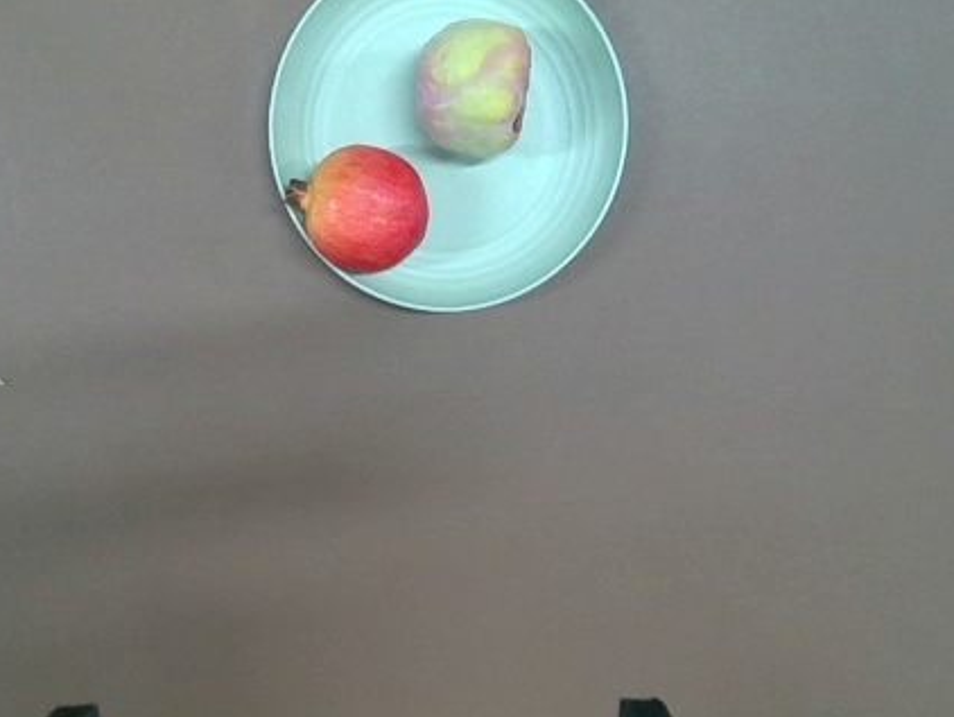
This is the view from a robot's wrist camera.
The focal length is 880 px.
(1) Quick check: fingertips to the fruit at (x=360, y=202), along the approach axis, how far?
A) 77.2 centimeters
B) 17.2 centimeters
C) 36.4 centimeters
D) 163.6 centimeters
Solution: C
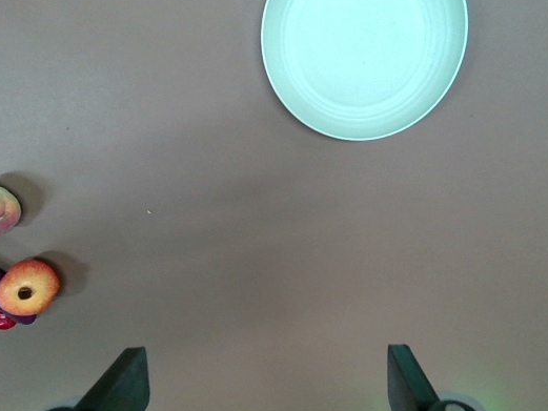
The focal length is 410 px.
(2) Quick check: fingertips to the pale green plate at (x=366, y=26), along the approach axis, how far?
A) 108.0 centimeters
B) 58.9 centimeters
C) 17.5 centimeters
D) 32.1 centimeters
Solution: D
